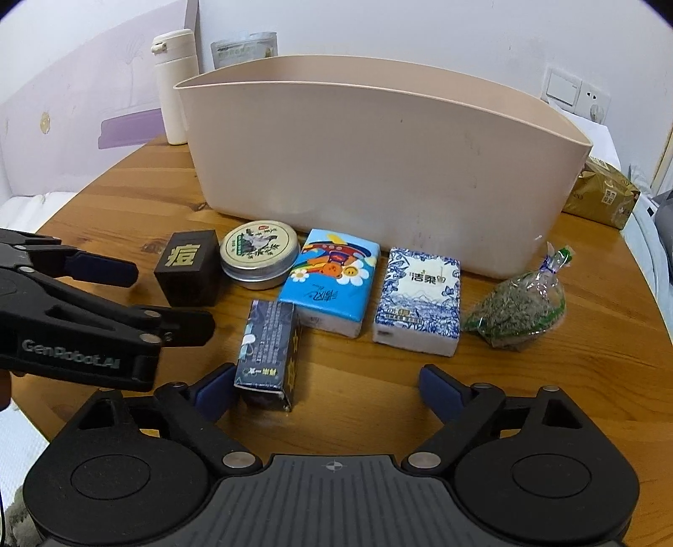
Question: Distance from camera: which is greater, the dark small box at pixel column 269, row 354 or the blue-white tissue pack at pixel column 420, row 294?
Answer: blue-white tissue pack

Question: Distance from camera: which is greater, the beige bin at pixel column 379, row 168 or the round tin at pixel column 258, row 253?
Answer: round tin

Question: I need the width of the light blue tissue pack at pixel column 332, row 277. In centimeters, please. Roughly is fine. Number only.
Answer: 5

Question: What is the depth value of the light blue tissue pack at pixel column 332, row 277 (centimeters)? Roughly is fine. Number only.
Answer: 18

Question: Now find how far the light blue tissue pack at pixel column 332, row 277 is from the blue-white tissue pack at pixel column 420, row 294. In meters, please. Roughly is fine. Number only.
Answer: 0.05

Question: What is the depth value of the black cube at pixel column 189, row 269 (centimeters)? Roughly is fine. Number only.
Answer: 17

